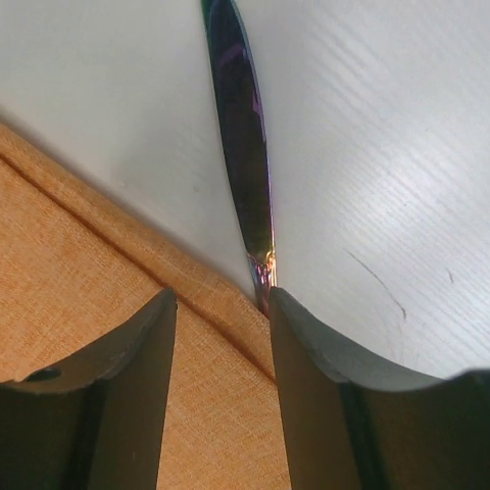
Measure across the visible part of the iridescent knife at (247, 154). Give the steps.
Physical size ≈ 1.9 cm
Edge pixels: (225, 158), (265, 152)
Apparent size = √((265 − 225)² + (158 − 152)²) = 40 px
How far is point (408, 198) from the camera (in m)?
0.188
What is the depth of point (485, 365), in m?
0.220
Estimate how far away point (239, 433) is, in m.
0.250
